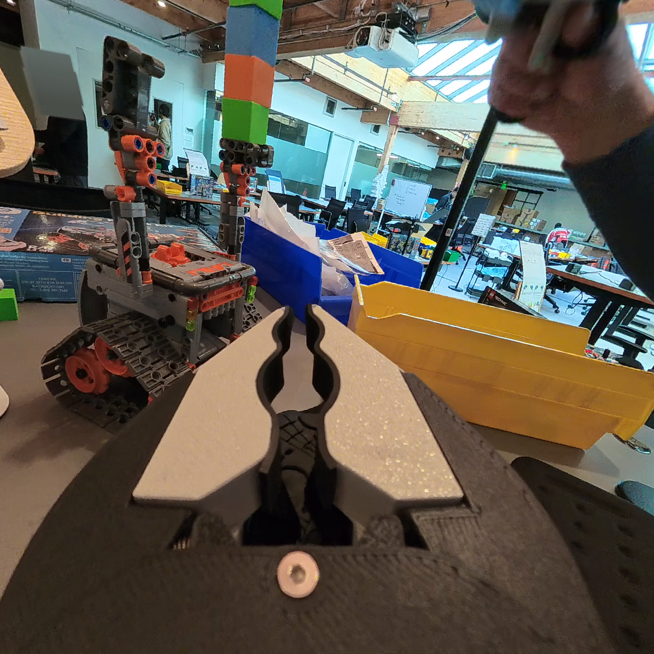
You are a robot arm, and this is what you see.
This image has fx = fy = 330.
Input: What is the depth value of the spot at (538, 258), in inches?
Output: Looks like 81.2 in.
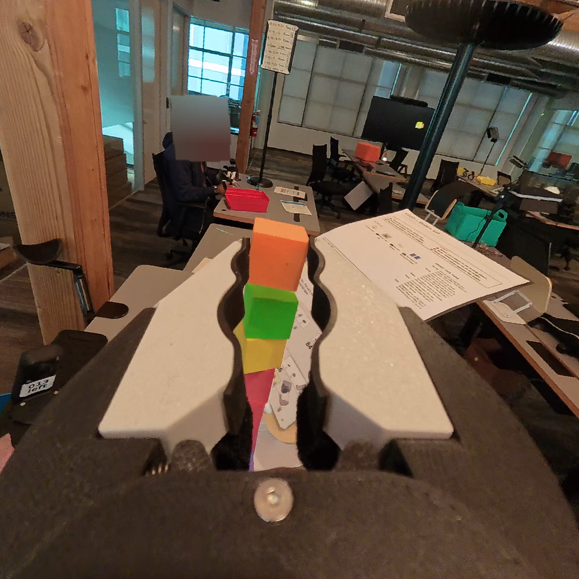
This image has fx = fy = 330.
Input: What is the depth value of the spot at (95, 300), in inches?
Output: Looks like 41.8 in.
